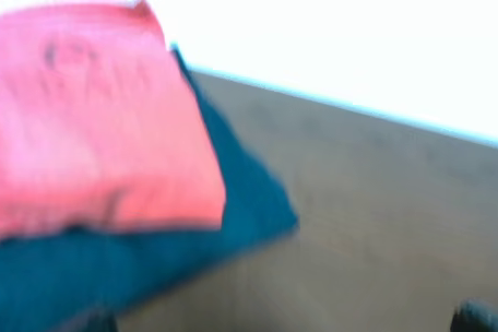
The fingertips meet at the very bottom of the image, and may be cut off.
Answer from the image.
* **remaining stroke from the fingertips to the fabric at pixel [75, 147]:** 136 millimetres.
* **the fabric at pixel [75, 147] left or right of hand:** Left.
